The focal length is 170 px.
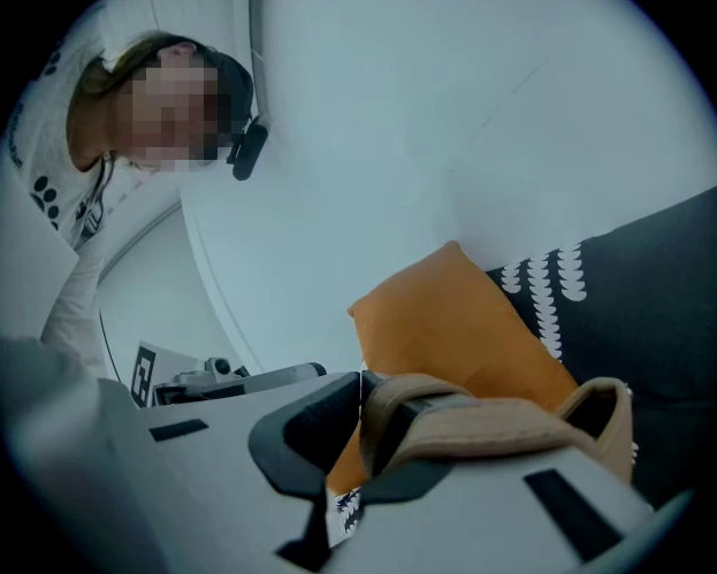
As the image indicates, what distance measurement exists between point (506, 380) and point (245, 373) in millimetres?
1739

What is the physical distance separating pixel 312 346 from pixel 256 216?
1.288 m

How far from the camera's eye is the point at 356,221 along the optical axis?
0.940 meters

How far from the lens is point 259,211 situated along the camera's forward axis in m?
1.439

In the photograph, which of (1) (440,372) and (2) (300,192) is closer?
(1) (440,372)

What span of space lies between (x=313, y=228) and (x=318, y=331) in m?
0.921

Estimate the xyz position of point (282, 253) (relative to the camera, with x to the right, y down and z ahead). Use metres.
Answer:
(-0.661, -0.290, 1.431)

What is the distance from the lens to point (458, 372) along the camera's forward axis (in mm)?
255

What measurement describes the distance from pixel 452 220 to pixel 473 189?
0.118 metres

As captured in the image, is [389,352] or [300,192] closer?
[389,352]

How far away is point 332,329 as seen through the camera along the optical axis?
143.2 centimetres

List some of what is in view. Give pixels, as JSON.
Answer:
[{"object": "tan strap", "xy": [495, 421]}]

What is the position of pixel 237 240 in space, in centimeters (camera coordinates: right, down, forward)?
(-108.7, -41.2, 135.7)

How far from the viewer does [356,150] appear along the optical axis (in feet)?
2.197

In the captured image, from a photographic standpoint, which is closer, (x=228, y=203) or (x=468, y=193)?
(x=468, y=193)

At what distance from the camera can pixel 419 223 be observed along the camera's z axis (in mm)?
591

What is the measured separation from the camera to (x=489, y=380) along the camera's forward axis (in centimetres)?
22.8

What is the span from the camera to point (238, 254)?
1344 millimetres
